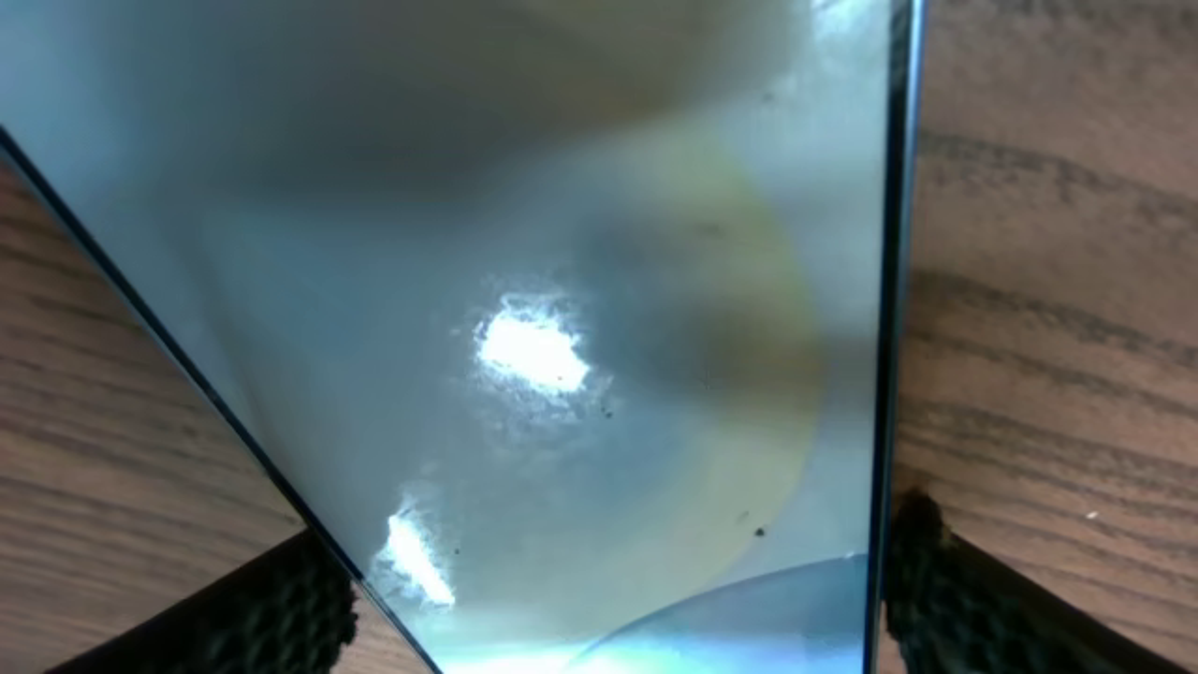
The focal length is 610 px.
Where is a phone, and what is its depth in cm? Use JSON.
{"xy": [493, 233], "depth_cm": 6.3}
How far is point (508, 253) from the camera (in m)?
0.06
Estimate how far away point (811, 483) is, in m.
0.08
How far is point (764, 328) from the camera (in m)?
0.07
